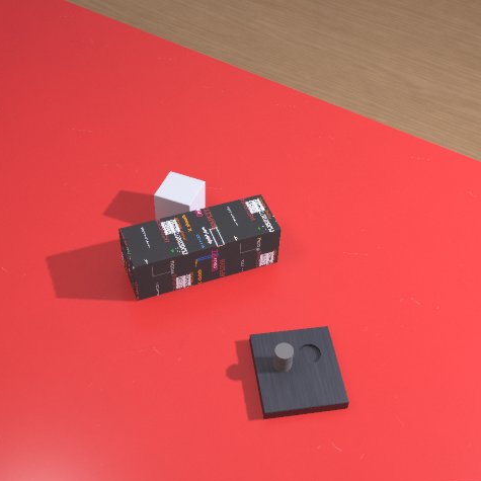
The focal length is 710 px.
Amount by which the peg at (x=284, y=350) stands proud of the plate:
0.9 in
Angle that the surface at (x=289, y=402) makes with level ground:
0 deg
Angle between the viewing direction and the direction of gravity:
42 deg
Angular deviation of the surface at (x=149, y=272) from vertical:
0 deg
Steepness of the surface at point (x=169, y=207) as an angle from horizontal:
90 deg
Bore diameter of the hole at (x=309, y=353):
0.8 in
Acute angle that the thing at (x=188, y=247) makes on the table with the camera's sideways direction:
21 deg
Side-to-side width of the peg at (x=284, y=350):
0.7 in
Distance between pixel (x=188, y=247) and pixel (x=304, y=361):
6.1 in
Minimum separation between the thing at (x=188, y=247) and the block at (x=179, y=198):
0.7 in
